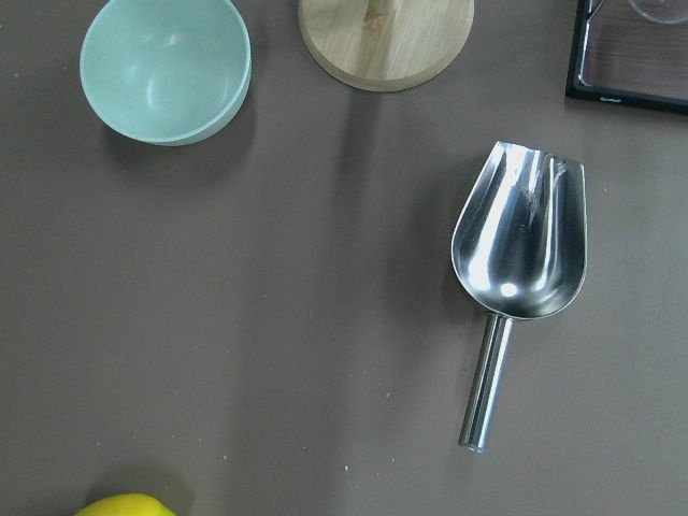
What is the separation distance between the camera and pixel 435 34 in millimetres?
421

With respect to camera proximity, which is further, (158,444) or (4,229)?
(4,229)

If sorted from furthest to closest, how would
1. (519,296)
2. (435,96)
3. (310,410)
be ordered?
(435,96) > (310,410) > (519,296)

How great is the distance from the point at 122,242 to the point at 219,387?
0.15 meters

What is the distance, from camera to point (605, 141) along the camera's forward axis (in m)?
0.41

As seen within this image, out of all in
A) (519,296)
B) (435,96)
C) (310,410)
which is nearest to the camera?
(519,296)

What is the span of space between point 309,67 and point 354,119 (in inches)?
2.47

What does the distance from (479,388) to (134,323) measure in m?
0.28

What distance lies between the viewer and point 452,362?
0.39 meters

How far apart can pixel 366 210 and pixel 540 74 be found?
18.7 centimetres

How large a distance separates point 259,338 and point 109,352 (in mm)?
127

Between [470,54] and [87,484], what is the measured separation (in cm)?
47.8

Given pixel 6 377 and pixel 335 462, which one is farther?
pixel 6 377

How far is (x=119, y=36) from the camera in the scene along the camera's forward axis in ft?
1.33

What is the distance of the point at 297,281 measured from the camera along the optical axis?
41.1 cm

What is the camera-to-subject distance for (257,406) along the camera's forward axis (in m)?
0.40

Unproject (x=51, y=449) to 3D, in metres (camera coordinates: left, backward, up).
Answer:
(0.241, -0.406, -0.159)

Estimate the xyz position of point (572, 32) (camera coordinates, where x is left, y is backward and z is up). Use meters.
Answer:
(-0.193, -0.422, 0.190)

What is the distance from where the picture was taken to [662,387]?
15.02 inches

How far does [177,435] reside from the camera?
401 mm

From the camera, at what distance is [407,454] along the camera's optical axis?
38.8 centimetres

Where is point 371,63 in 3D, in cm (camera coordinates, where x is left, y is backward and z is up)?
(-2.2, -42.0, 16.3)

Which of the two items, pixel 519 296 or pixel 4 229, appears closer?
pixel 519 296
